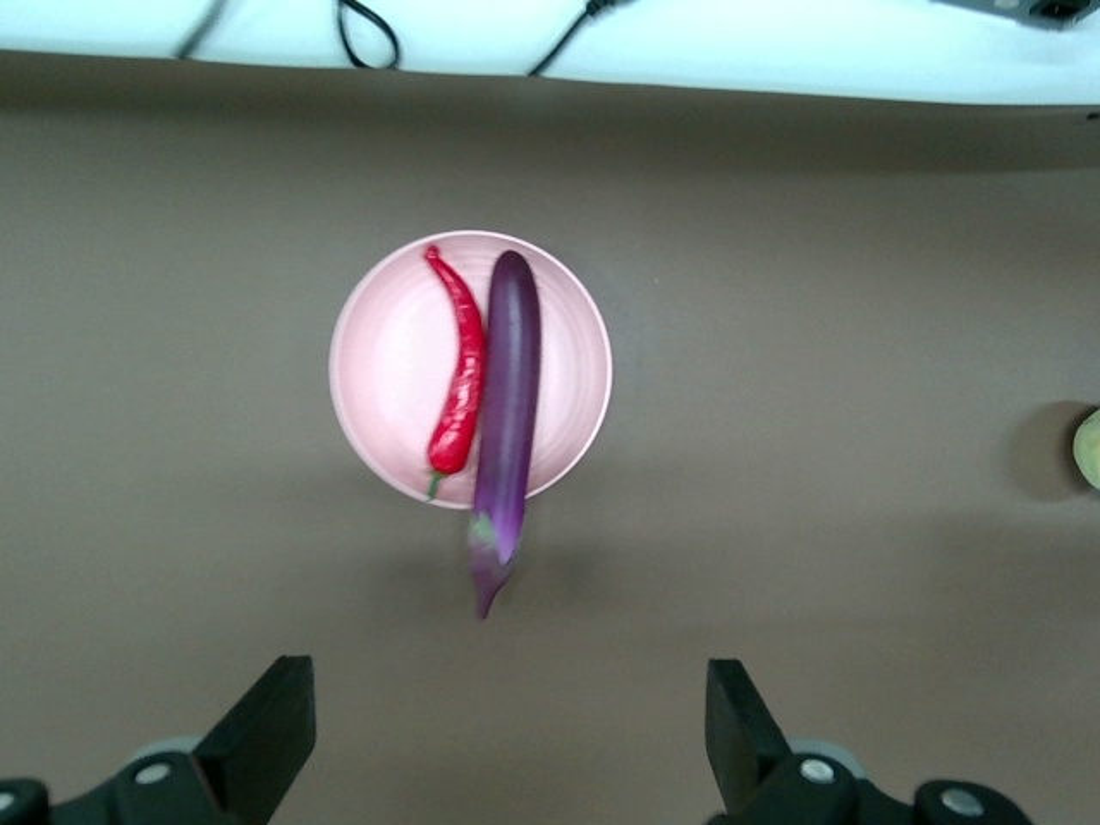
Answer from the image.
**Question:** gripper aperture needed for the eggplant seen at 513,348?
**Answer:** Approx. 3 cm

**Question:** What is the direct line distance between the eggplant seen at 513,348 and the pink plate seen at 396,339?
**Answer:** Approx. 10 cm

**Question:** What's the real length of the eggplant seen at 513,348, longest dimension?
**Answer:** Approx. 24 cm

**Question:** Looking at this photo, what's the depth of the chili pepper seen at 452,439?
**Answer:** Approx. 47 cm

